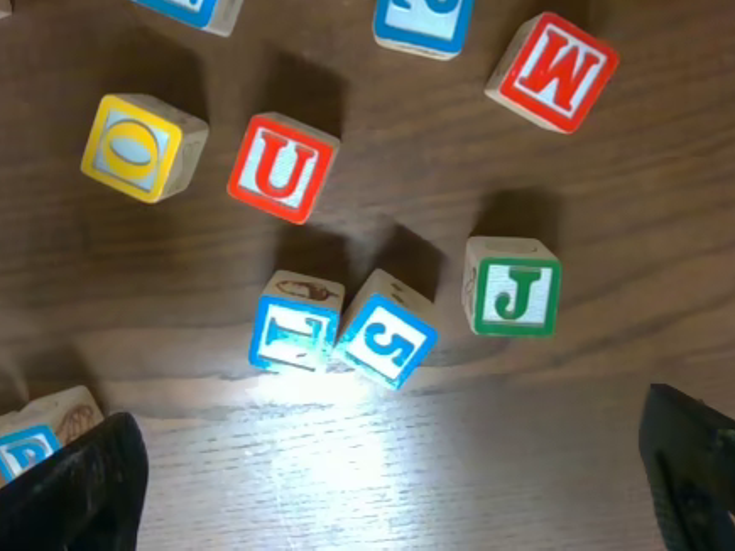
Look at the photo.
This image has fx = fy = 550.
Determine the physical width of the blue block @ (389, 340). [inches] 1.2
Estimate how far from the lens the blue block @ (389, 340) is. [inches] 8.1
